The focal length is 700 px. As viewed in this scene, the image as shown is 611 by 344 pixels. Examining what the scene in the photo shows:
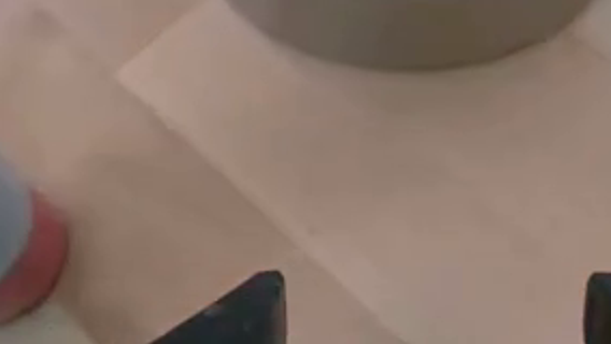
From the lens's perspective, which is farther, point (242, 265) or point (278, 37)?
point (278, 37)

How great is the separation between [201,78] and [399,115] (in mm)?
54

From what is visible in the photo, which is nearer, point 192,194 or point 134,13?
point 192,194

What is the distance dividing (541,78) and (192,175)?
9.5 centimetres

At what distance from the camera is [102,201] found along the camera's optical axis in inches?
6.96

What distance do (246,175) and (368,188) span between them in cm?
3.1

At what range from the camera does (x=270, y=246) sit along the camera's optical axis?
169mm

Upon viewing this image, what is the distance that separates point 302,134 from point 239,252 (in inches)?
1.38

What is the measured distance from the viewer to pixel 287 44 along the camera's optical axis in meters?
0.19

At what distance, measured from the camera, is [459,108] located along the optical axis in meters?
0.18

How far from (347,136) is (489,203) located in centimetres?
4.0

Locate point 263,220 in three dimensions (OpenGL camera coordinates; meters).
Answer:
(-0.010, -0.012, -0.172)

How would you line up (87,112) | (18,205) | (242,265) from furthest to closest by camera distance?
(87,112) > (242,265) > (18,205)

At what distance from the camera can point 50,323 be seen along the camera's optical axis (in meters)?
0.16

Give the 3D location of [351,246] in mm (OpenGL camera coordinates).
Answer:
(11, -18, -168)

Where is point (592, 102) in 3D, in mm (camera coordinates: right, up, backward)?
(77, 19, -180)

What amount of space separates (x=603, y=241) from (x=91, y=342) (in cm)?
12.3

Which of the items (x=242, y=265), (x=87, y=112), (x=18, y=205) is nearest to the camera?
(x=18, y=205)

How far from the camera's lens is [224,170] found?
0.584 ft

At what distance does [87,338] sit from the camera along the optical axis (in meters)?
0.16

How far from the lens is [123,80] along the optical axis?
191mm

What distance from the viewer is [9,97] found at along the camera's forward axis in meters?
0.19
